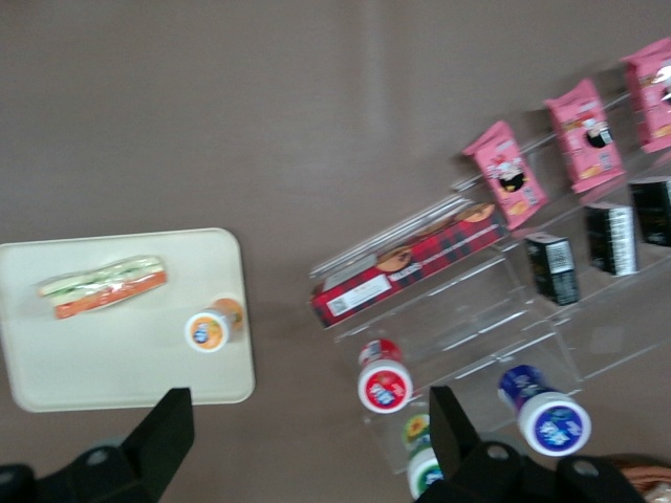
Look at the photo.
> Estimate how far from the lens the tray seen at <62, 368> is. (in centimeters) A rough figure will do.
62 centimetres
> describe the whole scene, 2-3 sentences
A pale tray on the left of a grey-brown surface holds a wrapped sandwich and a small bottle with a white cap. On the right, a clear tiered rack holds pink packets, small black boxes, a red plaid box and white-capped bottles. Two black gripper fingers come in from the bottom edge.
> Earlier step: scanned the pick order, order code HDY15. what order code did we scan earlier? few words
Order code HDY15
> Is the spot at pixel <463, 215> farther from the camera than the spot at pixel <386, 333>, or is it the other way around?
the spot at pixel <386, 333>
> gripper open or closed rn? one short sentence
The gripper is open.
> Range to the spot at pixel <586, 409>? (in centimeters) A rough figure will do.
60 centimetres
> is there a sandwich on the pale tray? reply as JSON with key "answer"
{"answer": "yes"}
